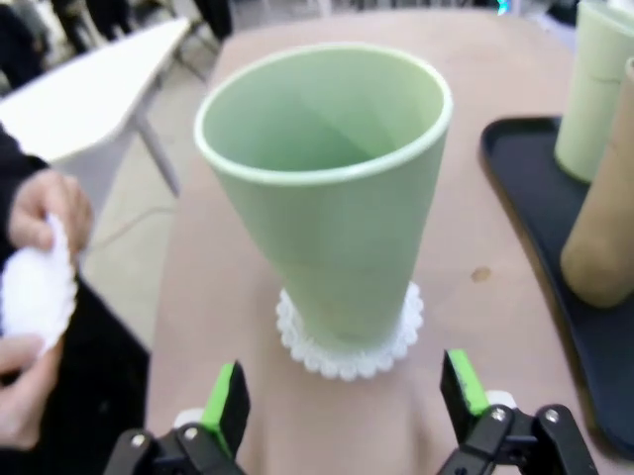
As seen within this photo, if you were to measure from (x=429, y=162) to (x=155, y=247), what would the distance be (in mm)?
1470

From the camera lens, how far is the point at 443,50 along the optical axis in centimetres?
45.2

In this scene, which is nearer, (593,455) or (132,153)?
(593,455)

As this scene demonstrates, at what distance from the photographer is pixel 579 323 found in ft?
0.655

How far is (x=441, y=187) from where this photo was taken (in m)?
0.292

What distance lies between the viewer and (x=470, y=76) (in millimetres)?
400

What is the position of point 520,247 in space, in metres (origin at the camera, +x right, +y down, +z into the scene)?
(0.154, 0.003, 0.246)

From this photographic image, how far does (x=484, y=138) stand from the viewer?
30.4 cm

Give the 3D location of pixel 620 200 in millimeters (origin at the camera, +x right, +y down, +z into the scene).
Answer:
(162, -23, 144)

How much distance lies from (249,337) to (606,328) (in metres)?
0.255

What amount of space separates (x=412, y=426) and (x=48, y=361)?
0.221m

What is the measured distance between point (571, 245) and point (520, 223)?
0.174 ft

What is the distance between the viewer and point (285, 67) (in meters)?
0.135

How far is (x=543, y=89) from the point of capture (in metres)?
0.374

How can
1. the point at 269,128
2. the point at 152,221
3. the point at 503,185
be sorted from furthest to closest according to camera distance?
the point at 152,221 → the point at 503,185 → the point at 269,128

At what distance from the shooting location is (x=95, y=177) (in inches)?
69.08

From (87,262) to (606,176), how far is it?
1.715 m

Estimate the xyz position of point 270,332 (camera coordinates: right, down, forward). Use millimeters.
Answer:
(-31, 60, 236)

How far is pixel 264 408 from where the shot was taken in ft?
0.677

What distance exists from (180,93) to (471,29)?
85.40 inches

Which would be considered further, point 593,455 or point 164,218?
point 164,218

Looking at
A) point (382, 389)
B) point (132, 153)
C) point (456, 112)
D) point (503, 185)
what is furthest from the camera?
point (132, 153)

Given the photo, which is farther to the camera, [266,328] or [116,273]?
[116,273]
